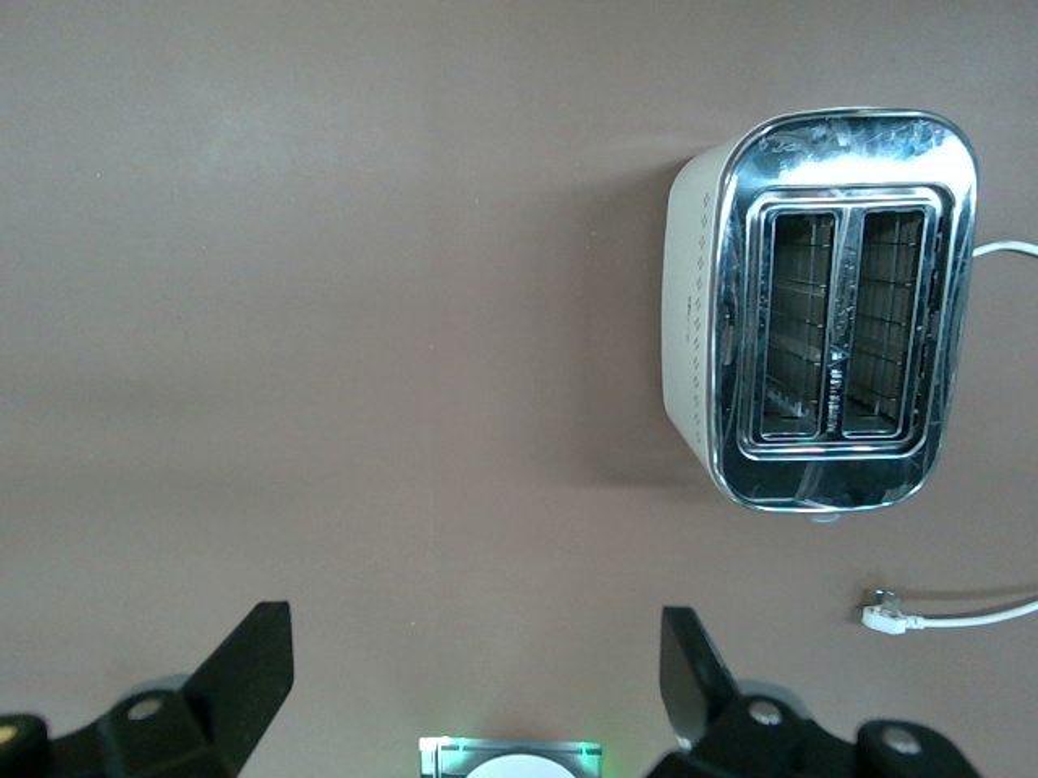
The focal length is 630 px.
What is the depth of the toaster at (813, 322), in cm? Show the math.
True size ~ 24.5 cm
Endpoints: (802, 510), (827, 111)
Size in pixels = sqrt((827 - 802)**2 + (510 - 111)**2) = 400 px
Distance = focal length * true size / size in pixels = 630 * 24.5 / 400 = 38.6 cm
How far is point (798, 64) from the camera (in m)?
0.511
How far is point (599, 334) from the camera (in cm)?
56.6
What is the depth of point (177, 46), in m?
0.514
